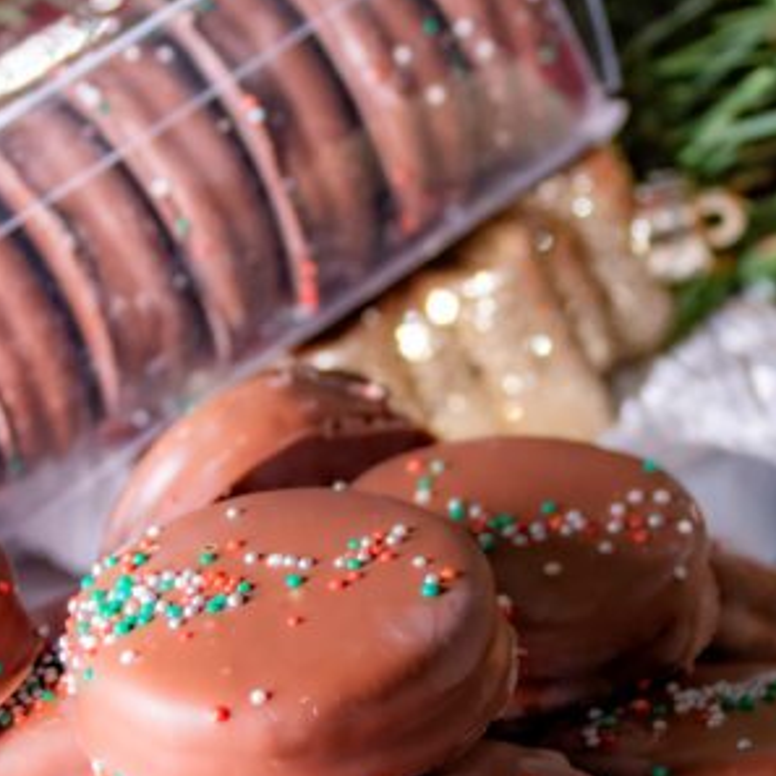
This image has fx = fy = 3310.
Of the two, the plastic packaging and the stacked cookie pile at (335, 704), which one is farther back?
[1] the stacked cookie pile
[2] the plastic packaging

[2] the plastic packaging

